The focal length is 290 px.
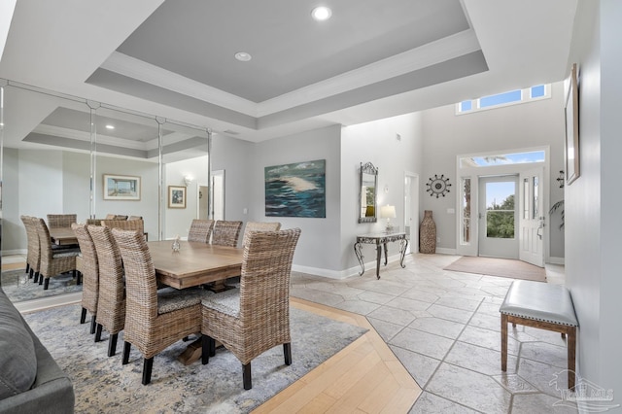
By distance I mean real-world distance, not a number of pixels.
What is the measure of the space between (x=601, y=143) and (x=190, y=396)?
249cm

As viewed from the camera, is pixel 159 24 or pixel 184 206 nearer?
pixel 159 24

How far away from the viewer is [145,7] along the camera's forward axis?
205 centimetres

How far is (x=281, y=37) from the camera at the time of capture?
3.00 metres

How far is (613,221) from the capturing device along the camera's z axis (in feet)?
3.88

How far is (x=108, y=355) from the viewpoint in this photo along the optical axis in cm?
226

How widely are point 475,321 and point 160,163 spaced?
185 inches

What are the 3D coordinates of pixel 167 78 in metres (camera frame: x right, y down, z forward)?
(-1.86, -1.67, 3.79)

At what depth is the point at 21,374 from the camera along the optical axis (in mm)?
823

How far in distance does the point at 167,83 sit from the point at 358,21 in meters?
2.55

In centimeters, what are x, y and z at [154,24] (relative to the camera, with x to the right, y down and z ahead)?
(-148, -172, 276)

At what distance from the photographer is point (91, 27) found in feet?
7.43

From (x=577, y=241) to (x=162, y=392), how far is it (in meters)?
2.82

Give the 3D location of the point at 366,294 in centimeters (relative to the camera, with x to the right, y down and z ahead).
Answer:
(75, 119, 395)

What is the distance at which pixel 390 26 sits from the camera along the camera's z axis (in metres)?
2.84

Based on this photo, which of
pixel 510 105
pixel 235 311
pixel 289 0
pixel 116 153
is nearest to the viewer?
pixel 235 311

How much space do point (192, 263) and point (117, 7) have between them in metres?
1.88

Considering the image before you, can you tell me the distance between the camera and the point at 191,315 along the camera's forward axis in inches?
82.0

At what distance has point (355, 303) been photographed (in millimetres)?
3590

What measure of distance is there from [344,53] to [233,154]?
3.35 m

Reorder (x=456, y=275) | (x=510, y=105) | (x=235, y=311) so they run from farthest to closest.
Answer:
(x=510, y=105)
(x=456, y=275)
(x=235, y=311)

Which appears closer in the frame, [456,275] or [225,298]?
[225,298]

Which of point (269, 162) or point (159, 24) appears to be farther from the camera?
point (269, 162)
